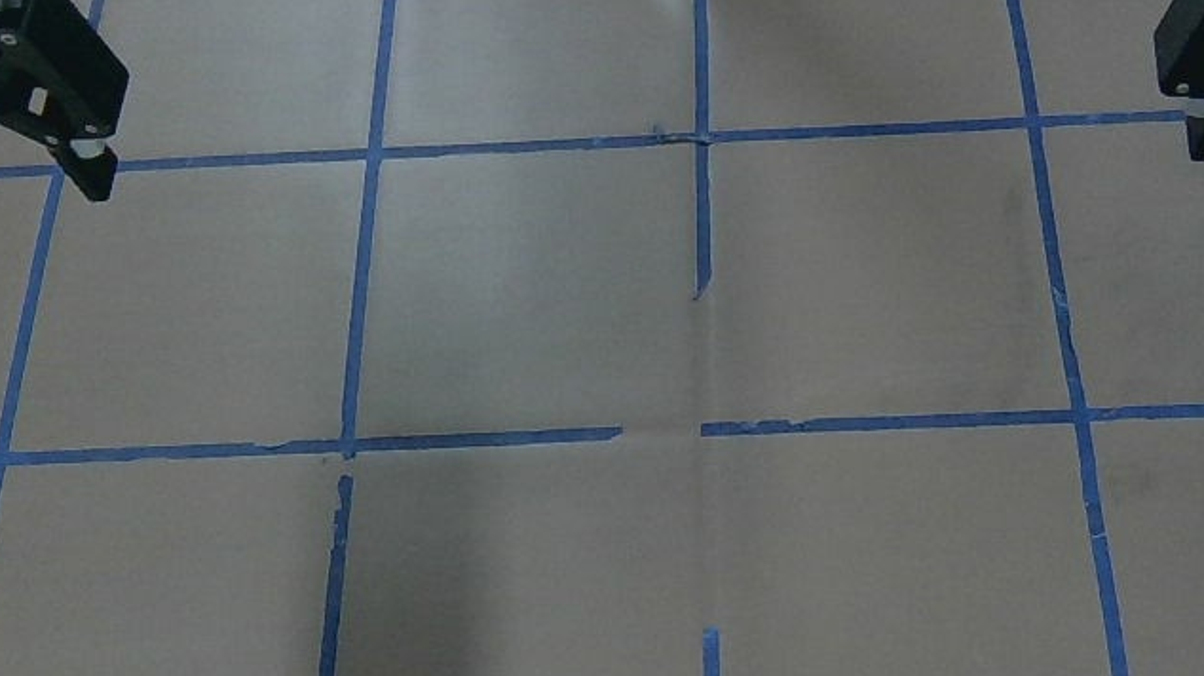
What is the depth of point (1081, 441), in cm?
86.5
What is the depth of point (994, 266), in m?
0.923
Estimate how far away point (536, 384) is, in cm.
90.6
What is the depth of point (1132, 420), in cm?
87.0
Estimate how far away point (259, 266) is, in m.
0.955
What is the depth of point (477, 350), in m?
0.916
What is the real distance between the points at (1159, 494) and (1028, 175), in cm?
25.4
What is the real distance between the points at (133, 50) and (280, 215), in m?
0.206
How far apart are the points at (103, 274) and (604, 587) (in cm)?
44.3
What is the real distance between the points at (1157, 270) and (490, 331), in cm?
46.1
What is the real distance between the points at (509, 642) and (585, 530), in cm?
8.8
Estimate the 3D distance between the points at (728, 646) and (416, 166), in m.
0.434
